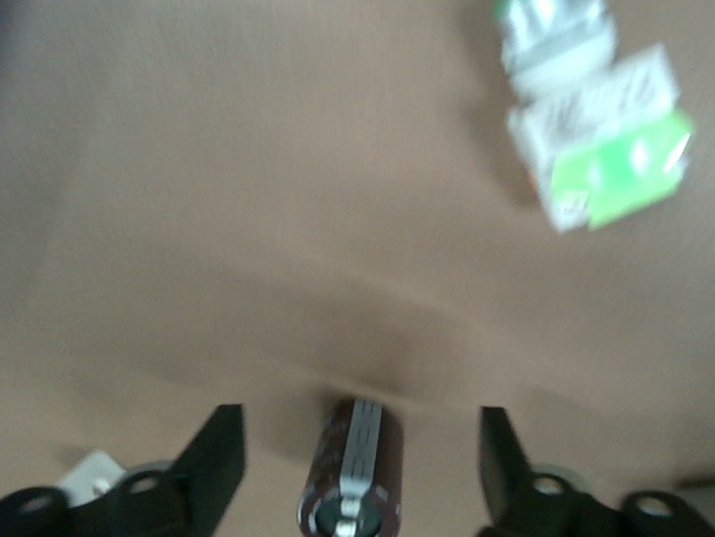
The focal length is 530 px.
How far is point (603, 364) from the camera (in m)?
0.176
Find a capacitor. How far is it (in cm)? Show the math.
Position in the image: (352, 497)
Opposite edges: (307, 477), (401, 480)
Span in pixels = √((401 - 307)² + (480 - 477)²) = 94 px
Actual span ≈ 2.7 cm
Depth = focal length × actual span / span in pixels = 530 × 2.7 / 94 = 15.2 cm
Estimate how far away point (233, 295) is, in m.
0.179
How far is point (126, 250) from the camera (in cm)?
17.7
